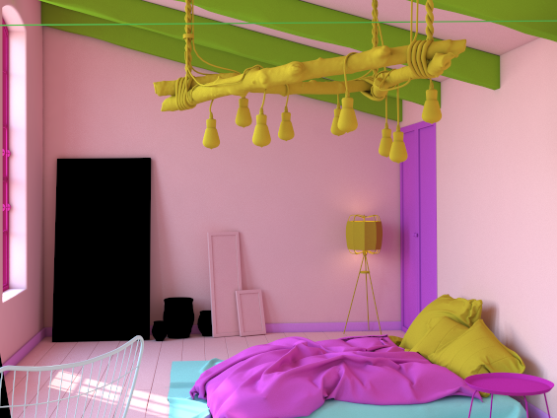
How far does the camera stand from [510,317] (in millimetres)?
7343

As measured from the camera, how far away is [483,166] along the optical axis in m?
7.96

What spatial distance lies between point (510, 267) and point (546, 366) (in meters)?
1.00

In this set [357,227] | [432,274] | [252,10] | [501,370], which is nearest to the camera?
[501,370]

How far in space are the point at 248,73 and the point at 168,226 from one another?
6.41m

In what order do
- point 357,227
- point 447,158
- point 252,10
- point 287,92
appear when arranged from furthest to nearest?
point 357,227
point 447,158
point 252,10
point 287,92

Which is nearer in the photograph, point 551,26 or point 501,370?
point 551,26

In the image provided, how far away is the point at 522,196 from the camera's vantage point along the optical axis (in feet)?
23.0

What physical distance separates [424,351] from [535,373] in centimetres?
99

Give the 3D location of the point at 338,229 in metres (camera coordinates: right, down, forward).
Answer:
(0.76, 0.25, 11.13)

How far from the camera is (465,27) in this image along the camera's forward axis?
22.5ft

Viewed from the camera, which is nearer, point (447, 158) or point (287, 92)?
point (287, 92)

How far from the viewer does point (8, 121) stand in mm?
9675

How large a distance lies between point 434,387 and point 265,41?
4.14 m

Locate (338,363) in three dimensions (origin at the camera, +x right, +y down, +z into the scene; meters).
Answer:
(0.47, 1.20, 6.85)

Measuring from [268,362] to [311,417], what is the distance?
2.66ft

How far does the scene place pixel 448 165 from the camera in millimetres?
9071

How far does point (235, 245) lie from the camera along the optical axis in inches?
431

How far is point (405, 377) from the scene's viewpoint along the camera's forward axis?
687 centimetres

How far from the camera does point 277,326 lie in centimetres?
1105

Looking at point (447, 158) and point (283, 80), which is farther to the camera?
point (447, 158)

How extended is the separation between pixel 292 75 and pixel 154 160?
6.63 m

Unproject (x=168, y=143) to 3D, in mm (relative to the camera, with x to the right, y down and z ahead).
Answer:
(-1382, -821, 10898)
